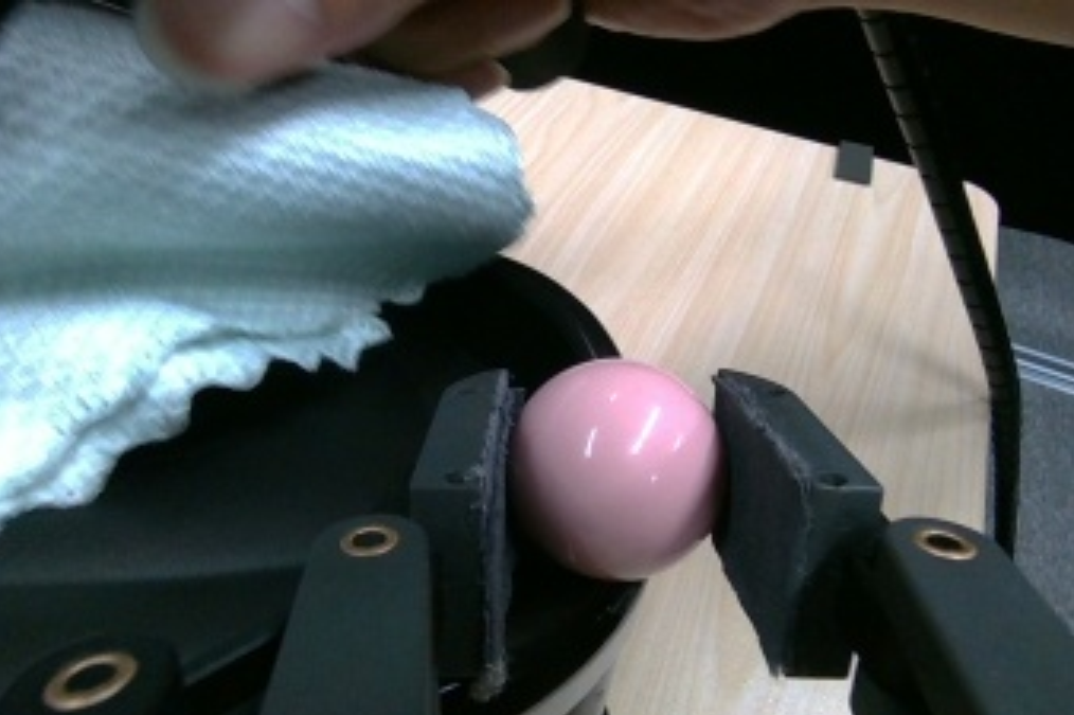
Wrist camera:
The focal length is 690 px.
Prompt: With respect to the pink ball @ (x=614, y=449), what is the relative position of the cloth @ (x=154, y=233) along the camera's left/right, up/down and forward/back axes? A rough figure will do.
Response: Left by 6 cm, up by 3 cm, forward by 0 cm

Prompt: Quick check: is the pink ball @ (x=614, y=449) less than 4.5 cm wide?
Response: Yes

